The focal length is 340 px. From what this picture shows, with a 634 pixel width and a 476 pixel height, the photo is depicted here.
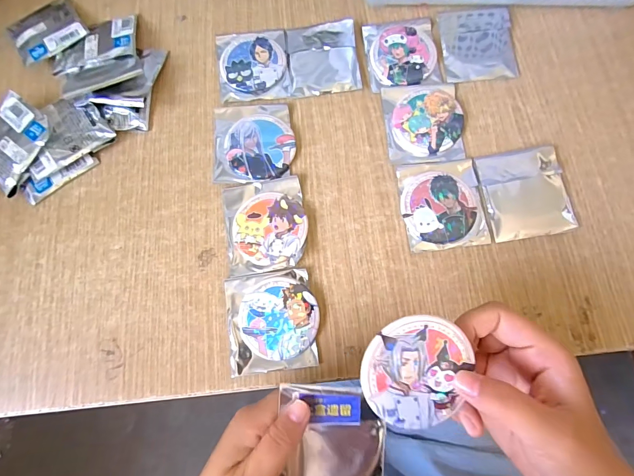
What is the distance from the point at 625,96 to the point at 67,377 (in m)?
0.554

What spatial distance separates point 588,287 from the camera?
28.2cm

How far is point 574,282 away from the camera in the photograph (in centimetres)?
28.2

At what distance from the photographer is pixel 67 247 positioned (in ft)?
0.973

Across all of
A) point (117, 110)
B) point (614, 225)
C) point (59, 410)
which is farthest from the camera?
point (117, 110)

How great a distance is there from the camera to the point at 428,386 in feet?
0.614

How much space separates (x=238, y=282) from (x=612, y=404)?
3.658ft

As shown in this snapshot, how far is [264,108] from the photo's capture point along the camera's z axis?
0.326 metres

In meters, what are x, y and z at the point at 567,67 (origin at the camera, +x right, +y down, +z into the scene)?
(0.245, -0.167, 0.336)

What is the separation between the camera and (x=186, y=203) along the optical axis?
30.6 centimetres

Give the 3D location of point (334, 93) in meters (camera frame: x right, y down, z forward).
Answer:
(0.017, -0.139, 0.331)

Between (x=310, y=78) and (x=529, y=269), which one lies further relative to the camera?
(x=310, y=78)

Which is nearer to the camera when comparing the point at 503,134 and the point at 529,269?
the point at 529,269

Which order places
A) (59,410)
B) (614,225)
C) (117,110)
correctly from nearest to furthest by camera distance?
(59,410), (614,225), (117,110)

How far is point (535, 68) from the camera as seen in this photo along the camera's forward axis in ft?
1.100

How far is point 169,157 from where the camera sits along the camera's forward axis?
31.8 centimetres

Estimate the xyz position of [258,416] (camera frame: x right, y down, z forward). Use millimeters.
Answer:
(-37, 111, 214)

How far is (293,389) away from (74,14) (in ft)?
1.369

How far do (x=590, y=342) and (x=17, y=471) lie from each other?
1303 mm

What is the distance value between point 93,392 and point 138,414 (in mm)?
747

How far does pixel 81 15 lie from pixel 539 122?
1.538ft

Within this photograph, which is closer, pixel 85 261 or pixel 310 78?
pixel 85 261

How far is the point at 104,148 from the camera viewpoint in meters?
0.318
